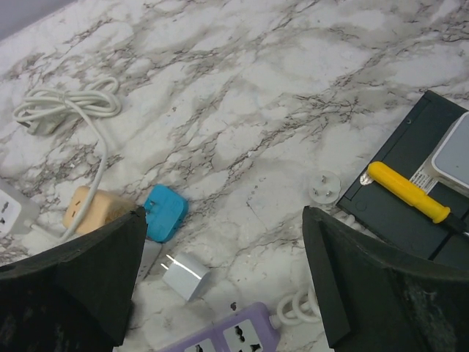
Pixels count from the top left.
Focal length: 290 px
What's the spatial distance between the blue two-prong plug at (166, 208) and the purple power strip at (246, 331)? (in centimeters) 17.2 cm.
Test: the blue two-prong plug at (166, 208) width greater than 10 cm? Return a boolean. False
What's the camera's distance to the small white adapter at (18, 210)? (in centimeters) 41.3 cm.
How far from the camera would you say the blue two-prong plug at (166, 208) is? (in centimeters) 36.8 cm.
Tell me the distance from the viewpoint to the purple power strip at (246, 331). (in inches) 11.9 in.
